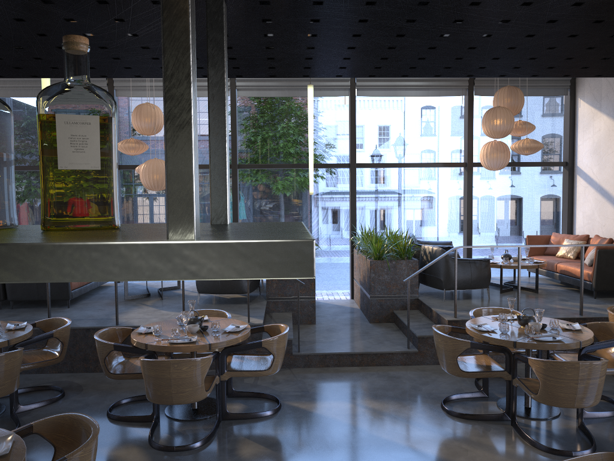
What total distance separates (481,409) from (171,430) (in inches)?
111

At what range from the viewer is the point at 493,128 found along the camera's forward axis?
25.7 feet

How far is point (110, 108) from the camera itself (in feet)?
2.42

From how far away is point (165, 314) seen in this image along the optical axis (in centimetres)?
665

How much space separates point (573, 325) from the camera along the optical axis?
499 cm

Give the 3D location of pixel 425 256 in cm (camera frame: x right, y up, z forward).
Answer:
(171, -37, 767)

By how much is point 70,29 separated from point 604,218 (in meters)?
9.18

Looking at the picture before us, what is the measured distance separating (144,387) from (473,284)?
14.6 ft

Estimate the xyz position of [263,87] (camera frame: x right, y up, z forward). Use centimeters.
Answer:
(-75, 245, 913)

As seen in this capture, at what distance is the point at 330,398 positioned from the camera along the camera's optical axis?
17.3 feet

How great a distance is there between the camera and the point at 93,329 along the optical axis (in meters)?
6.08

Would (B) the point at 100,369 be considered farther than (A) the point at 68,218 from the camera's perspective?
Yes

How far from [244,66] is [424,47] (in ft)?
1.43

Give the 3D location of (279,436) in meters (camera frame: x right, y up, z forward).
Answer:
(-0.23, -1.71, 4.44)

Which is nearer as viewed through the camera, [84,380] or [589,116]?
[84,380]

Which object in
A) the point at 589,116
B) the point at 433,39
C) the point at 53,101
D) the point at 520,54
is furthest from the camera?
the point at 589,116

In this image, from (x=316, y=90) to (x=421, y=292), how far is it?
3.87 metres

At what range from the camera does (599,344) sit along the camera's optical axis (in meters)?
4.68

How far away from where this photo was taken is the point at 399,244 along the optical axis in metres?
7.75

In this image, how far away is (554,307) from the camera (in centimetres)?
684

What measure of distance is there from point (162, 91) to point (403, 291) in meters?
5.27

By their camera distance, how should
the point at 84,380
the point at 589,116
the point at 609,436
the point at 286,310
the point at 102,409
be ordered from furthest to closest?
the point at 589,116 → the point at 286,310 → the point at 84,380 → the point at 102,409 → the point at 609,436

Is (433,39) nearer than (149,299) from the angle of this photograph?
Yes
